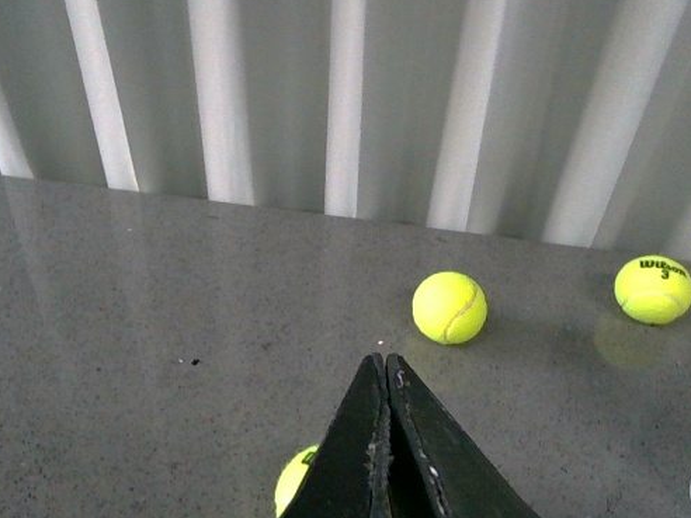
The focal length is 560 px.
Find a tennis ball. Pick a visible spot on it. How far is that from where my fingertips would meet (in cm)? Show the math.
Where the fingertips would meet: pixel (373, 377), depth ~ 10.2 cm
Tennis ball: pixel (447, 301), depth ~ 49.4 cm
Ahead = object depth - fingertip depth = 49.4 - 10.2 = 39.2 cm
Right of the fingertips ~ 10.0 cm
Down from the fingertips ~ 1.5 cm
Total distance = sqrt(ahead**2 + right**2 + down**2) = sqrt(39.2**2 + 10.0**2 + 1.5**2) = 40.5 cm
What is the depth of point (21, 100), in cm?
71.9
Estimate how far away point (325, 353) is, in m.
0.507
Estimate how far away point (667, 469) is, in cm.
41.9
